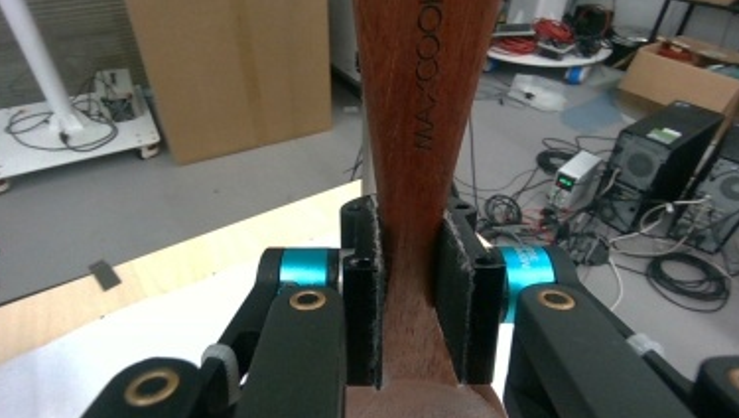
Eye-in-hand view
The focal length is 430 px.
Tell me the distance between the camera and point (x=42, y=127). Report lengths in metres. -> 1.88 m
Point (x=584, y=255) vs point (x=546, y=60): is the first one nearer the camera? Reply YES or NO. -> YES
When you look at this picture and think about how far things are from the camera, which would you say is nearer, point (x=404, y=243) or point (x=734, y=194)? -> Point (x=404, y=243)
